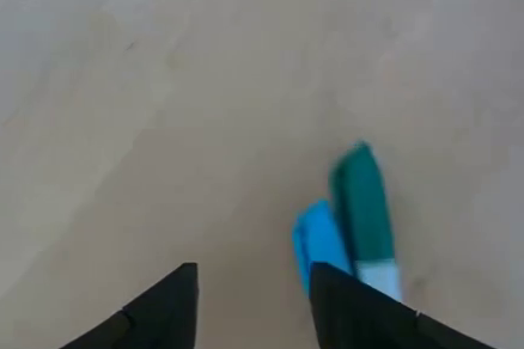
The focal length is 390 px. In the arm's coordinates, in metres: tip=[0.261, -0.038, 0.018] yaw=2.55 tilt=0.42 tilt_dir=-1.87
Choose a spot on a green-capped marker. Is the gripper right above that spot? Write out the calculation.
Green-capped marker: at (361, 214)
Going straight down, the gripper lands at: (246, 270)
Gap right in the picture: about 0.037 m
Gap up in the picture: about 0.019 m
Picture right, in the arm's axes = (cos(yaw), sin(yaw)) = (cos(2.55), sin(2.55)) = (-0.830, 0.558)
Picture up, in the arm's axes = (-sin(yaw), cos(yaw)) = (-0.558, -0.830)
Move = gap right * picture right + gap up * picture up = 0.037 * (-0.830, 0.558) + 0.019 * (-0.558, -0.830) = (-0.041, 0.005) m
New position = tip + move = (0.261, -0.038) + (-0.041, 0.005) = (0.220, -0.033) m
Length of the move = sqrt((-0.041)^2 + 0.005^2) = 0.041 m
Lined up (within 0.02 m)? 0.041 >= 0.02, so no
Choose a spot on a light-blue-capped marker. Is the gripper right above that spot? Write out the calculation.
Light-blue-capped marker: at (317, 237)
Going straight down, the gripper lands at: (246, 270)
Gap right in the picture: about 0.024 m
Gap up in the picture: about 0.011 m
Picture right, in the arm's axes = (cos(yaw), sin(yaw)) = (cos(2.55), sin(2.55)) = (-0.830, 0.558)
Picture up, in the arm's axes = (-sin(yaw), cos(yaw)) = (-0.558, -0.830)
Move = gap right * picture right + gap up * picture up = 0.024 * (-0.830, 0.558) + 0.011 * (-0.558, -0.830) = (-0.026, 0.004) m
New position = tip + move = (0.261, -0.038) + (-0.026, 0.004) = (0.235, -0.034) m
Length of the move = sqrt((-0.026)^2 + 0.004^2) = 0.026 m
Lined up (within 0.02 m)? 0.026 >= 0.02, so no
